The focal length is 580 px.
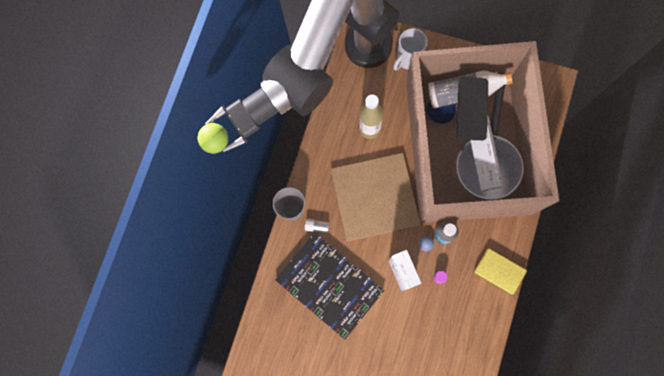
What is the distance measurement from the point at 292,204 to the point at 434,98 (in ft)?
1.56

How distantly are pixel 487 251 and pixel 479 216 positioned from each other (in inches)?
3.75

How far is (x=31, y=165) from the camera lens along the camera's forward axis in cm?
239.4

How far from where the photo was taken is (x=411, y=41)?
165.9 centimetres

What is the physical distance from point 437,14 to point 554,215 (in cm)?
104.6

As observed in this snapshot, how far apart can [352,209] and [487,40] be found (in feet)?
3.99

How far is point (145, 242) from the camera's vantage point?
1.34 m

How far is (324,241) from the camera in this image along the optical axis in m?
1.56

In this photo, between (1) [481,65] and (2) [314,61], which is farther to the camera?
(1) [481,65]

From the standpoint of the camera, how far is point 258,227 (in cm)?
229.9

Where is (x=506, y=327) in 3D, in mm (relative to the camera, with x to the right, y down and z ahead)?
(456, 364, 1521)

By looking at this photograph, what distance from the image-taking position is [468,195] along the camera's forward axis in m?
1.53

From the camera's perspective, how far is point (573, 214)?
165.2 cm

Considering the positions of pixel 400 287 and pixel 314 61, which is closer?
pixel 314 61

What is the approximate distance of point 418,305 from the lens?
1.54 m

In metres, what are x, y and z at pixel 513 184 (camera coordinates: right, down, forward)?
(0.483, -0.010, 1.554)

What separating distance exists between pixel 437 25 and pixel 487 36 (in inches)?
8.25

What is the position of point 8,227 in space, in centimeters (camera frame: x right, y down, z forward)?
(-133.2, 16.4, 234.6)

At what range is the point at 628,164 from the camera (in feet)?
4.50

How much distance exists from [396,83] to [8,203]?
5.642 ft
